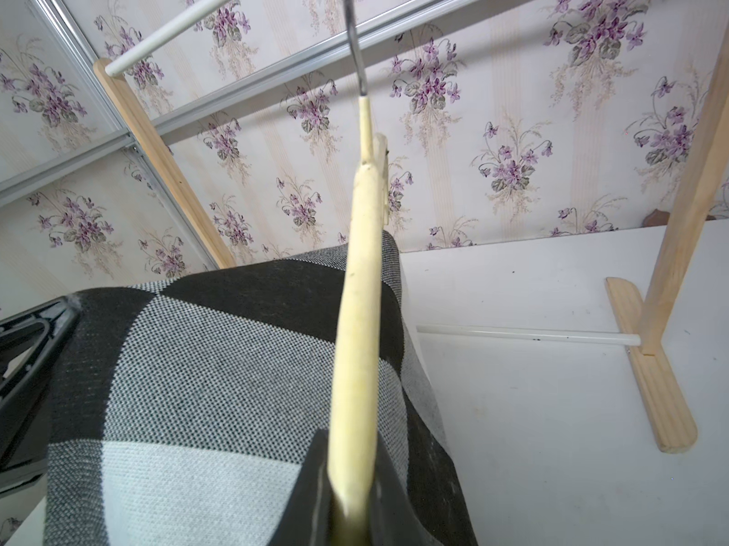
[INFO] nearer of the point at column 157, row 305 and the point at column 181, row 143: the point at column 157, row 305
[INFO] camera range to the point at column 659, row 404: 13.1 inches
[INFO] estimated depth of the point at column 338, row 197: 26.9 inches
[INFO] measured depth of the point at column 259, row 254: 33.2 inches
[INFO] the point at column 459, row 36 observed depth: 18.7 inches
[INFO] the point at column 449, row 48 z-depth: 19.1 inches
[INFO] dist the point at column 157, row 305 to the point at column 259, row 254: 28.9 inches
